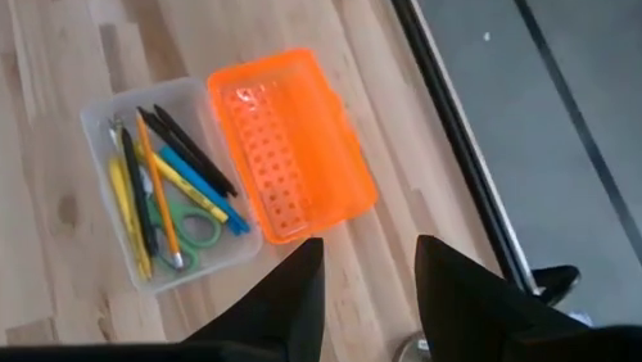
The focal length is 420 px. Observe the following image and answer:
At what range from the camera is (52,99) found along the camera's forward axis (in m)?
0.464

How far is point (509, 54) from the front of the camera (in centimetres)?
184.9

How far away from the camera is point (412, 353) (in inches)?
18.10

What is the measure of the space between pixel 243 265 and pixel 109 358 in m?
0.440

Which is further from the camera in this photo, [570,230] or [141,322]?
[570,230]

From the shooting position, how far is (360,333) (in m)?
0.470

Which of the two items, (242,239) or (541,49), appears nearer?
(242,239)

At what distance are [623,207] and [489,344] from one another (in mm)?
2115

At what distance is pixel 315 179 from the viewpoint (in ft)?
1.649

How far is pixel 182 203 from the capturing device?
45.7 cm

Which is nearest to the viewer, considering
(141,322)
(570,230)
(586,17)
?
(141,322)

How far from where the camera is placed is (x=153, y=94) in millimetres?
471

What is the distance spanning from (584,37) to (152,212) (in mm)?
2287

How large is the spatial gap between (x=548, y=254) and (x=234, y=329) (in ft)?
5.873

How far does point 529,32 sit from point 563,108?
403 mm

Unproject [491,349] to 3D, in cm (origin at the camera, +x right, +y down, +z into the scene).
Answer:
(2.7, 2.7, 6.5)

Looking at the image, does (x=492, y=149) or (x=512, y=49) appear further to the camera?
(x=512, y=49)

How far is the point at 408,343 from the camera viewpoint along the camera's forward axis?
470 millimetres

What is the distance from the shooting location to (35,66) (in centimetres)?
47.1

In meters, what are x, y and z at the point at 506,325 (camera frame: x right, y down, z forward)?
(0.027, 0.021, 0.060)

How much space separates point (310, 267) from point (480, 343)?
3.4 centimetres

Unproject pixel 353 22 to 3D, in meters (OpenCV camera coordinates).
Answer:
(0.048, -0.231, 0.602)

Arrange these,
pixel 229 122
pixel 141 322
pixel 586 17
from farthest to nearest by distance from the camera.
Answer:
pixel 586 17, pixel 229 122, pixel 141 322
